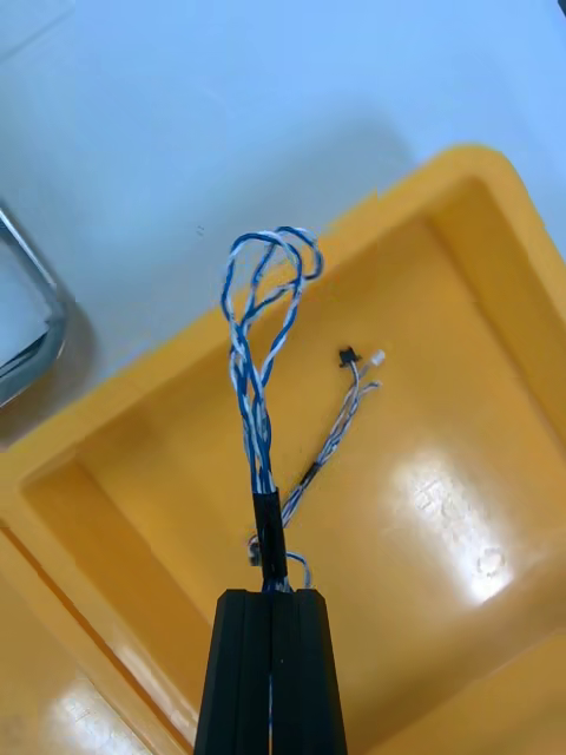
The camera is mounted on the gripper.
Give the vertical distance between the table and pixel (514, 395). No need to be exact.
0 inches
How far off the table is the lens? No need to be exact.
12 inches
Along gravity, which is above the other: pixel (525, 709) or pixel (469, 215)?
Pixel (469, 215)
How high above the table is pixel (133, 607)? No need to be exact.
2 inches
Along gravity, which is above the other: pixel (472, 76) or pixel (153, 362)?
Pixel (153, 362)
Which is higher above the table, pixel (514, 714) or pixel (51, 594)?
Pixel (51, 594)
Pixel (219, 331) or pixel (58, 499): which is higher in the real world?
Pixel (219, 331)
